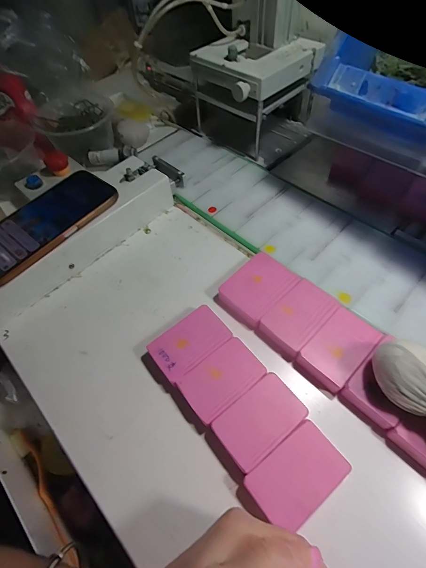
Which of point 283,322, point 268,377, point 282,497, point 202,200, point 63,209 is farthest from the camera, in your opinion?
point 202,200

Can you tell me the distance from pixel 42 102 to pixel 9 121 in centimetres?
6.4

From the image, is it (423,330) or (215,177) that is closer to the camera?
(423,330)

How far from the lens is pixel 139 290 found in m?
0.337

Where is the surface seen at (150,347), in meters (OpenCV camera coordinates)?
(-0.057, 0.058, 0.279)

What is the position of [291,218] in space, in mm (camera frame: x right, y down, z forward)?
(95, -79, 372)

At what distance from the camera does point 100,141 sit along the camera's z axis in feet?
1.484

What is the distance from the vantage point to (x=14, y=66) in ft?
1.350

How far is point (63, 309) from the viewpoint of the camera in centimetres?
32.7

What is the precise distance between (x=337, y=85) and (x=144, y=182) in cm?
22.5

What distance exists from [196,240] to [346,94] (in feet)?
0.676

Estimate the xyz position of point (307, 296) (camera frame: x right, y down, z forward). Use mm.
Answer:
(91, 12, 296)

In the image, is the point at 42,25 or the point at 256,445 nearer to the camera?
the point at 256,445

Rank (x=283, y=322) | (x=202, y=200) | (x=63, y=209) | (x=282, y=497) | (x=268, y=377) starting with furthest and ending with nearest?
(x=202, y=200), (x=63, y=209), (x=283, y=322), (x=268, y=377), (x=282, y=497)

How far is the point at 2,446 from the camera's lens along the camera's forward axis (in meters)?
0.325

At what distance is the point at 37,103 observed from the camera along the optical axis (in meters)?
0.462

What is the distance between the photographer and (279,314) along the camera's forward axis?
0.948 feet

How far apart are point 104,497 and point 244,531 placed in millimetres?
128

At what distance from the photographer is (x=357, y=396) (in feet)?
0.809

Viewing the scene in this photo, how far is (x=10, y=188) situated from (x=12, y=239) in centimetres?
15.4

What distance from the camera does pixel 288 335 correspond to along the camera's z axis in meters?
0.278

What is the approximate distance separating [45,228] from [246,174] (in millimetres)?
260

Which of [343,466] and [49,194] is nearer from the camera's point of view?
[343,466]
